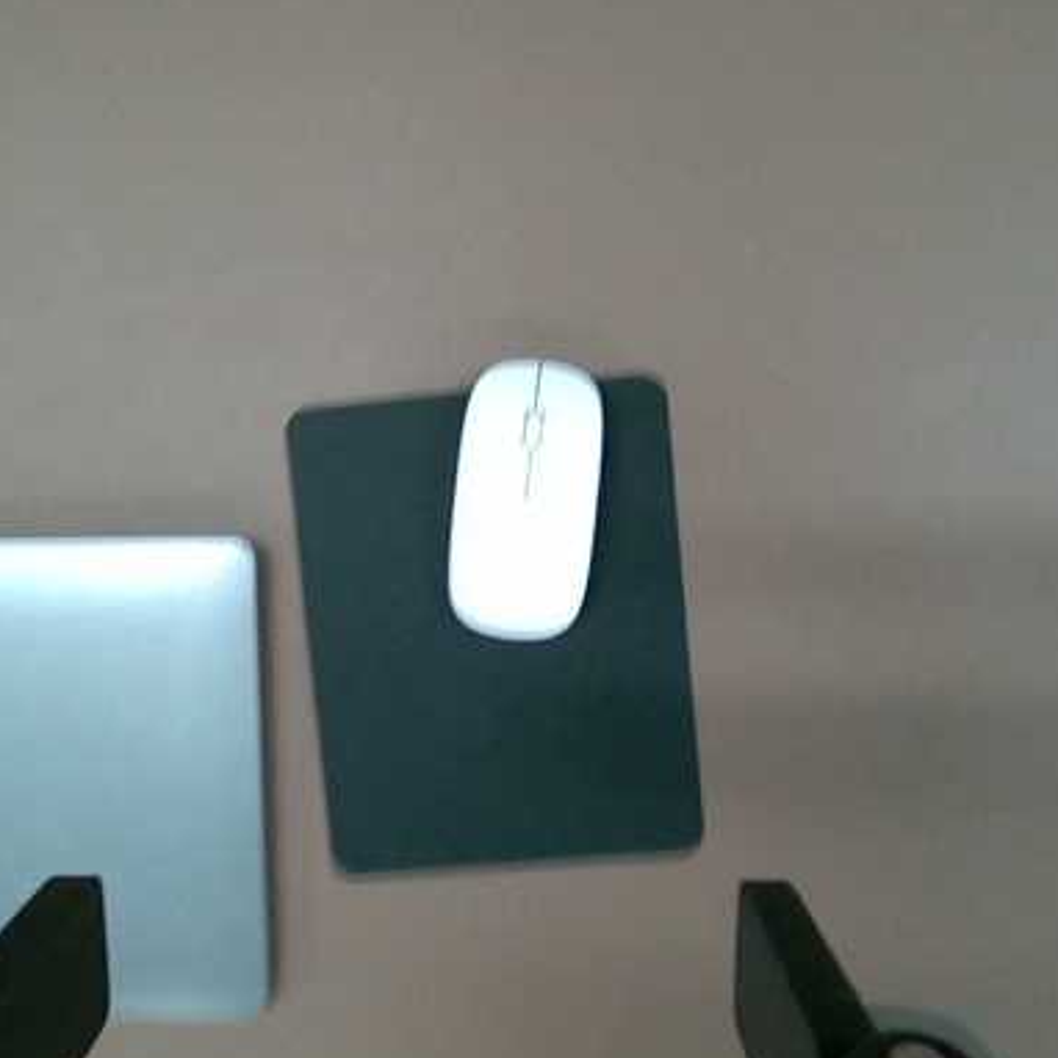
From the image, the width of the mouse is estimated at 57 mm.
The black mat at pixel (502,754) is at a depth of 468 mm.
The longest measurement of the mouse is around 114 mm.
